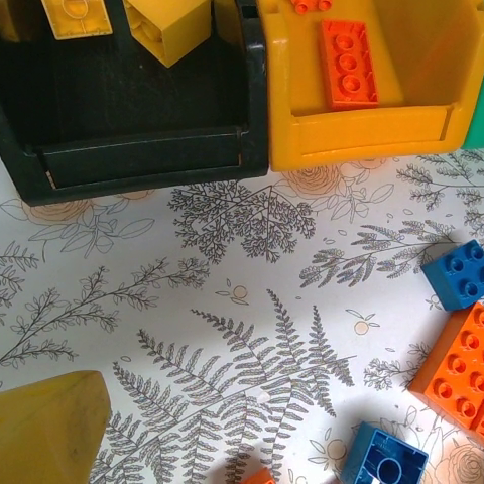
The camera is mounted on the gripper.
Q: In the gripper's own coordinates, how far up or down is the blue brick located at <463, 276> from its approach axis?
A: 2 inches down
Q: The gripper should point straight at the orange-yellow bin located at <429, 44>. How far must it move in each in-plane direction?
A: 3 inches to the right / 3 inches up
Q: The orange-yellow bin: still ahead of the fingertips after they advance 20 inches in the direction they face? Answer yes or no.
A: No
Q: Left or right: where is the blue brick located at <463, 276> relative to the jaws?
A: Right
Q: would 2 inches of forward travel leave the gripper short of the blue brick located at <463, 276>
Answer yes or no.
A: Yes
